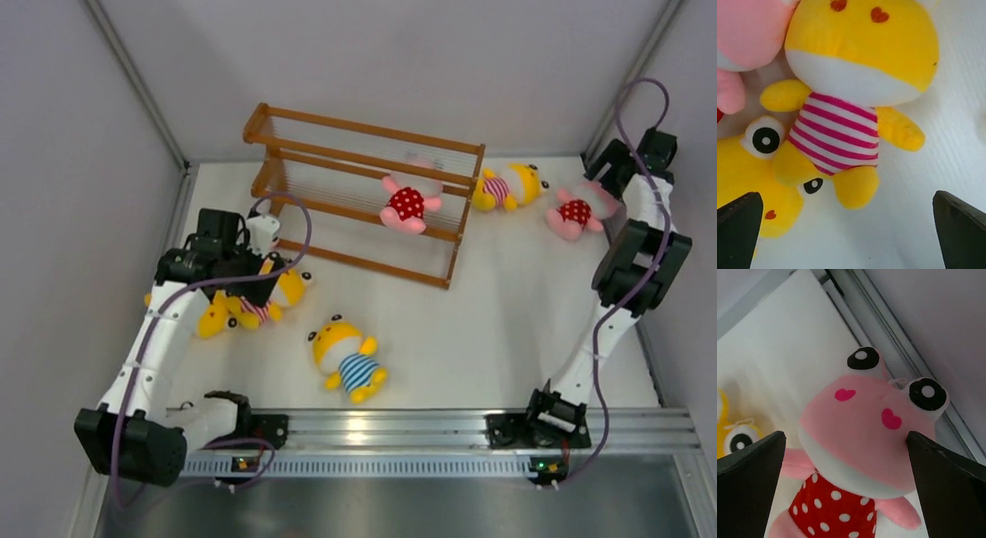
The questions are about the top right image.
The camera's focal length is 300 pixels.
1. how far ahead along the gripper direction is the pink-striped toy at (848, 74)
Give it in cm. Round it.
11
